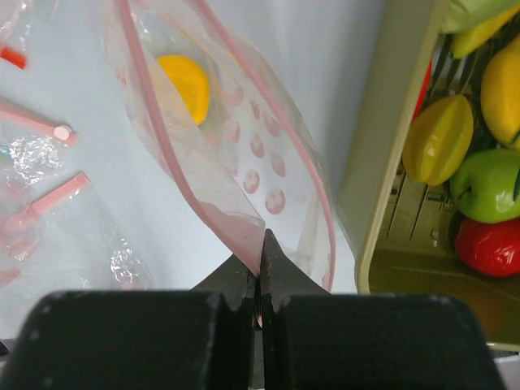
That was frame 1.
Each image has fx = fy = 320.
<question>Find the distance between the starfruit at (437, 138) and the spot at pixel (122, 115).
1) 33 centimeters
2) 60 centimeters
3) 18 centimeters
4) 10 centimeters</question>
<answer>1</answer>
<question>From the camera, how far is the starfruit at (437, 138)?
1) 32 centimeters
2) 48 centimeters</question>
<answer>1</answer>
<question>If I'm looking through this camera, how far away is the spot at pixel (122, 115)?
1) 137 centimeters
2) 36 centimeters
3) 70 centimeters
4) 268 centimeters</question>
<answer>2</answer>
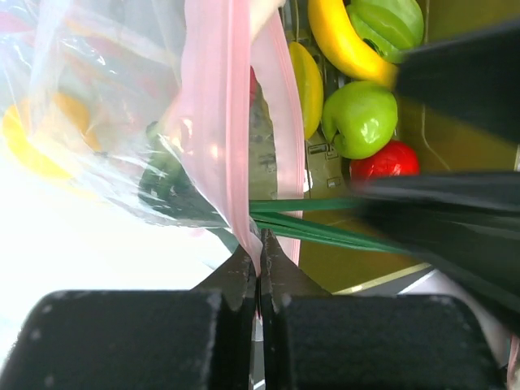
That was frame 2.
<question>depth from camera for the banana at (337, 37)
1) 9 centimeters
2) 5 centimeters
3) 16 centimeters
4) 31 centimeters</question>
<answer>4</answer>
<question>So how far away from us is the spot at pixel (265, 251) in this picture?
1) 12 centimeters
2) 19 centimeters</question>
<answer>1</answer>
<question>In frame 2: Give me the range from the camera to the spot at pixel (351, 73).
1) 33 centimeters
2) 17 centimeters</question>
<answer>1</answer>
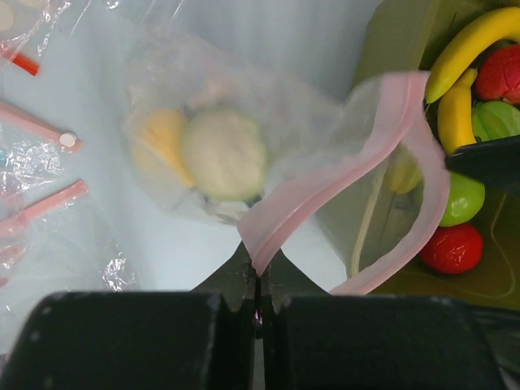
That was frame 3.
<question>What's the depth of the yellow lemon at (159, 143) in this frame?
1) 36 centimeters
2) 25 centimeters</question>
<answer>1</answer>
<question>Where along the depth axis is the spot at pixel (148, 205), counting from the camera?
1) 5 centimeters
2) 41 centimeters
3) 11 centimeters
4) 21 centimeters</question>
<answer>2</answer>
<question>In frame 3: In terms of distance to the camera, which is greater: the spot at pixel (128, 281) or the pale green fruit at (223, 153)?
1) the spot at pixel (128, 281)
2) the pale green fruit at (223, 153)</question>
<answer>1</answer>
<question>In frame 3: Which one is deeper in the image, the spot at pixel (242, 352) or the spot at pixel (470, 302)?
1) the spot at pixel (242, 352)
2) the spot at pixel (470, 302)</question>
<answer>2</answer>
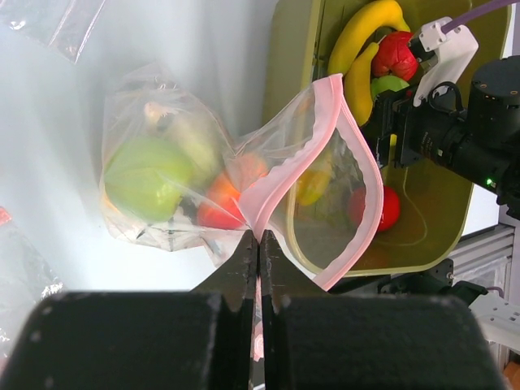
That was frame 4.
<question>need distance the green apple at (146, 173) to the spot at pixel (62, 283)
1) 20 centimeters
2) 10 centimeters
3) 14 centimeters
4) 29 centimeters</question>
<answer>1</answer>
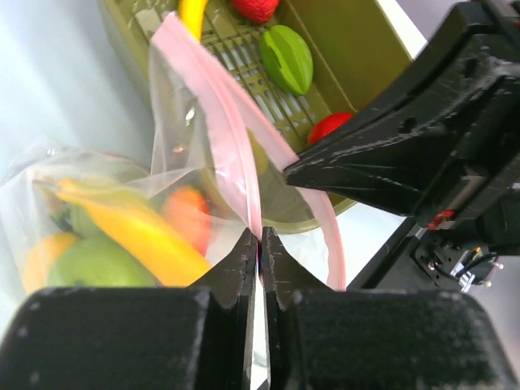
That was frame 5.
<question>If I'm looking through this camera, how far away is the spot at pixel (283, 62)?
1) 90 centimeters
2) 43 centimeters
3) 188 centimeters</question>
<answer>2</answer>
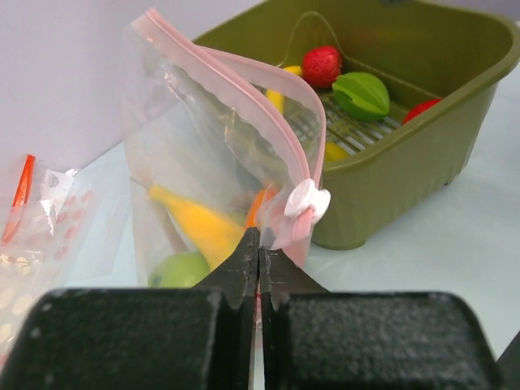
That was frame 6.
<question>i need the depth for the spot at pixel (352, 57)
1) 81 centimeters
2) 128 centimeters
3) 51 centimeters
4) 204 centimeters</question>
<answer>3</answer>
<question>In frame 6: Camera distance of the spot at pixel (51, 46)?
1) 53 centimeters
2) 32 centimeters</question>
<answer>1</answer>
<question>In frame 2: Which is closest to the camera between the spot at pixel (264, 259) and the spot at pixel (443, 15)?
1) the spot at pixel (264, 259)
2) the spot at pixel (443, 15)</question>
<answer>1</answer>
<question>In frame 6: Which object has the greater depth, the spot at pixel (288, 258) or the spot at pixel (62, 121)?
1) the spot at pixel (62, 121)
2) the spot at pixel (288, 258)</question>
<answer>1</answer>
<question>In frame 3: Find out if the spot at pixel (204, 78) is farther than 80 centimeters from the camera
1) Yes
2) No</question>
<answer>2</answer>
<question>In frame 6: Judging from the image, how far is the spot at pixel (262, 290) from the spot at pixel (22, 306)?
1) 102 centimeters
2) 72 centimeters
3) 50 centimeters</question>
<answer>3</answer>
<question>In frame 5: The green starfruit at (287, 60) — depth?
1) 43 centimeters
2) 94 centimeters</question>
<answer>1</answer>
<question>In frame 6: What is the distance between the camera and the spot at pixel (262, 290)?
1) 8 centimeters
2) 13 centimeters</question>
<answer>1</answer>
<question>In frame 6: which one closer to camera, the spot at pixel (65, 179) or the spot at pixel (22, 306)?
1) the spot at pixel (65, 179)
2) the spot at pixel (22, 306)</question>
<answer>2</answer>
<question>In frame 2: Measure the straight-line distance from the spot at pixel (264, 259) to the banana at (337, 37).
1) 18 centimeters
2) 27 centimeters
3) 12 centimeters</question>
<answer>2</answer>
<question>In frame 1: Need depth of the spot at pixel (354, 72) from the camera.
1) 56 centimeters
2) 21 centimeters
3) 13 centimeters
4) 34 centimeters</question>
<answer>4</answer>
